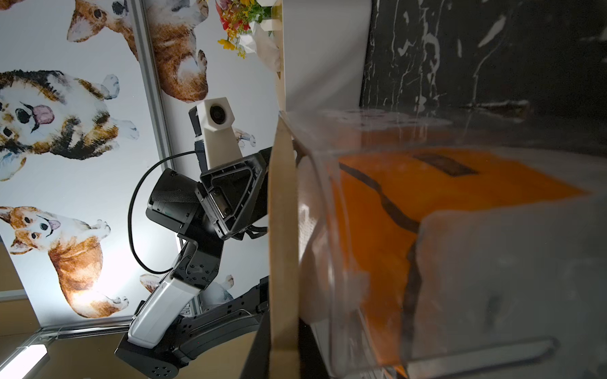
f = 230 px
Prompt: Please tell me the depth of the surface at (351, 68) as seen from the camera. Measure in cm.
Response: 26.9

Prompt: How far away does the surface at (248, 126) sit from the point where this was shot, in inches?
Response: 25.4

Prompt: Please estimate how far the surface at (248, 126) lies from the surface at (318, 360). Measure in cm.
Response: 63.7

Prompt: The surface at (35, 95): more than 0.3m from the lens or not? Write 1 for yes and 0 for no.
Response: 1

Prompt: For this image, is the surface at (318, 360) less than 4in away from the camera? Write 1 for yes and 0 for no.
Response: 1

